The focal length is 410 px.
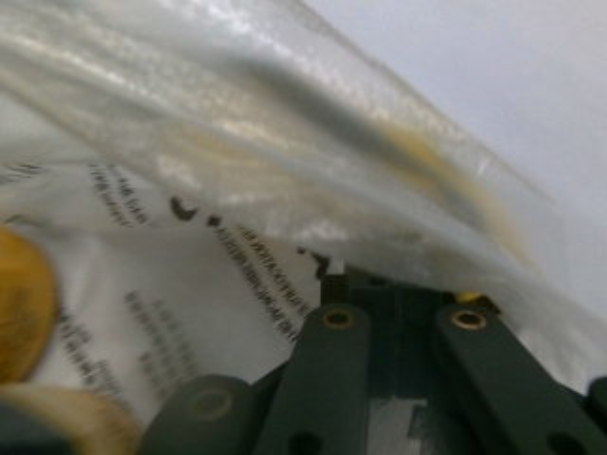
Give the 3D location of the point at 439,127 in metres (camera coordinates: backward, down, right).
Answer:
(-0.124, -0.031, 0.042)

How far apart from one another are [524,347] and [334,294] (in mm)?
36

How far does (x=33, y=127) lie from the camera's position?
5.17 inches

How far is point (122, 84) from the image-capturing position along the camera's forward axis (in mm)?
135

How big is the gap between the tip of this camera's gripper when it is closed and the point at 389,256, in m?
0.018

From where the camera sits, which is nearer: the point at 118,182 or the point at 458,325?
the point at 458,325

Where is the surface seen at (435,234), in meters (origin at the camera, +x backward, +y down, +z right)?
(-0.093, 0.002, 0.031)

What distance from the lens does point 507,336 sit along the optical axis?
6.4cm

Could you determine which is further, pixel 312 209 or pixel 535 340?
pixel 312 209

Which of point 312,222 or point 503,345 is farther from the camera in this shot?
point 312,222

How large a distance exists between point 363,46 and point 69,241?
0.410 ft

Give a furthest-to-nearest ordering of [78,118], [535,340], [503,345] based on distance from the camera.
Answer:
1. [78,118]
2. [535,340]
3. [503,345]

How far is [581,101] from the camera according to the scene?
0.139 meters

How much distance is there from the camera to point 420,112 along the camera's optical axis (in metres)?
0.127

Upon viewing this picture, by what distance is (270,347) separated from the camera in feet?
0.316

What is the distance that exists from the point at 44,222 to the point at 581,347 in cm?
14.0

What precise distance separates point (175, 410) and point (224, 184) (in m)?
0.070

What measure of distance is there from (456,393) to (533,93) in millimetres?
127

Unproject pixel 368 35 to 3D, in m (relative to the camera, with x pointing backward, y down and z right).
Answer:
(-0.166, -0.079, 0.027)

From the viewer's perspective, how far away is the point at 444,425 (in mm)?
67

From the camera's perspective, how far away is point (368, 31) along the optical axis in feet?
0.550

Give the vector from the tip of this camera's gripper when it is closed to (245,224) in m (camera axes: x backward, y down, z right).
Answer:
(0.000, -0.007, -0.034)

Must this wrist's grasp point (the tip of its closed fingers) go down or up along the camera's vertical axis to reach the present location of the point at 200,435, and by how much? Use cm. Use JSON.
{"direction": "down", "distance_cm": 1.9}

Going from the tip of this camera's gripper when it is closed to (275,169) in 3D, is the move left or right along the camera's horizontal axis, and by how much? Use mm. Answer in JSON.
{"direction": "left", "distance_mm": 26}

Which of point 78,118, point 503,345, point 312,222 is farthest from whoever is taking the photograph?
point 78,118

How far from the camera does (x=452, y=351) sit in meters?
0.062

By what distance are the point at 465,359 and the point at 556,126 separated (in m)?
0.114
